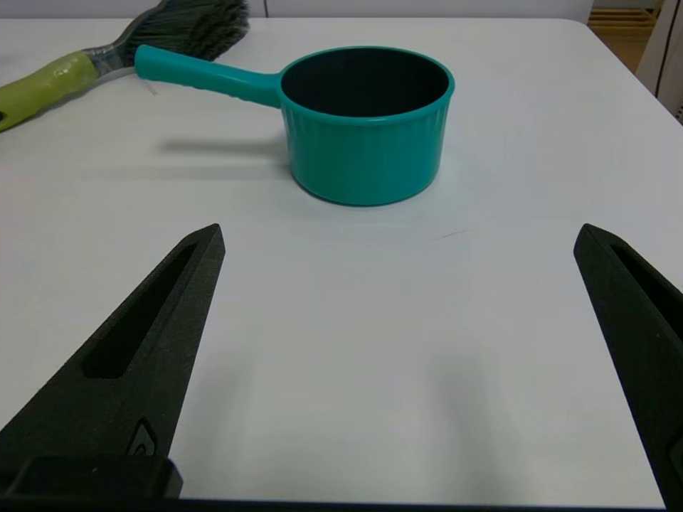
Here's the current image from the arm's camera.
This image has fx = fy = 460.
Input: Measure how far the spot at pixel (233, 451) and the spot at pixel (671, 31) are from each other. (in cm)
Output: ~125.0 centimetres
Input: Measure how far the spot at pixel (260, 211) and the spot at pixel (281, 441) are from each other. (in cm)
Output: ~15.8 centimetres
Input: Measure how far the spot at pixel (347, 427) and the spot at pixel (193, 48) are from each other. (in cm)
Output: ~41.7 centimetres
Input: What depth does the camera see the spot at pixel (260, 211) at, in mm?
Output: Roughly 304 millimetres from the viewpoint.
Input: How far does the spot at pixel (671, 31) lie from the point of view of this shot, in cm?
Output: About 98.5 centimetres from the camera.
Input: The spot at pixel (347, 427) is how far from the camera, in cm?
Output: Looks like 19.4 centimetres.
